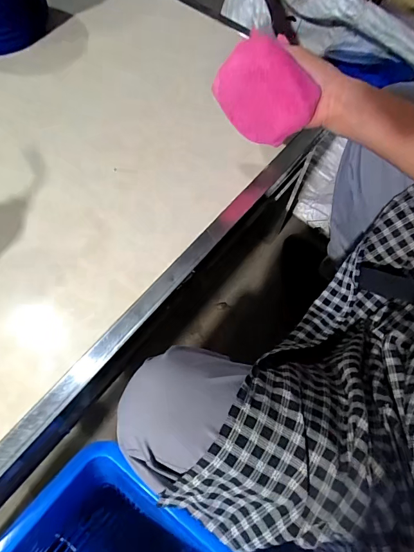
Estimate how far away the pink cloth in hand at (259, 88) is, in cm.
43.0
